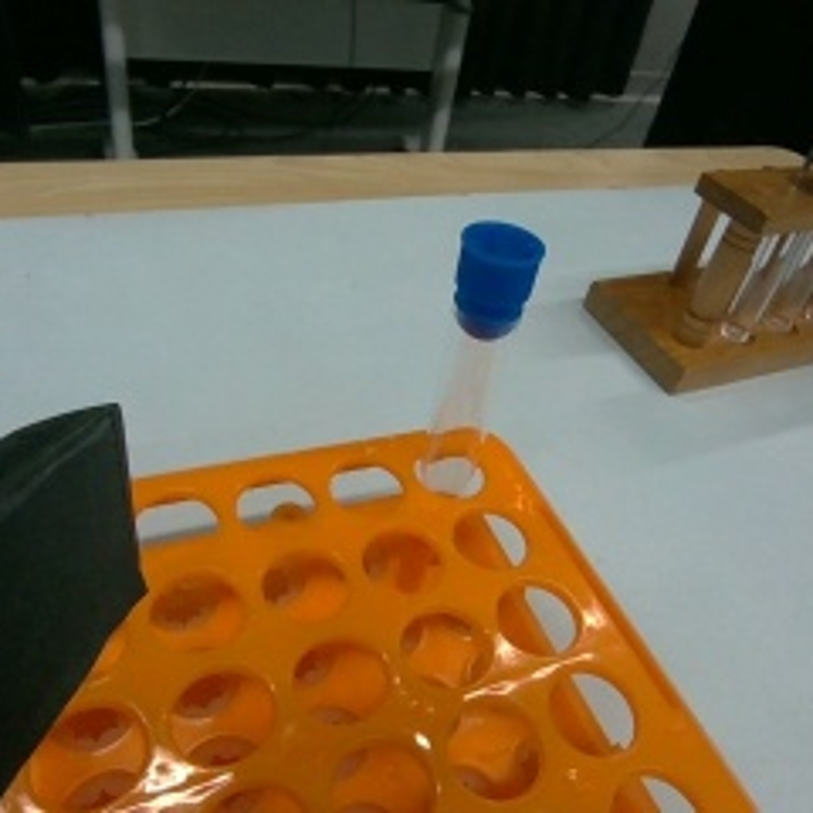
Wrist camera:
Input: If the camera had to dodge the wooden rack @ (658,313), which way should it dodge, right or left?
Output: left
Input: Going by the picture, should the wooden rack @ (658,313) be shifted left or right to make it less off-centre?
Output: left
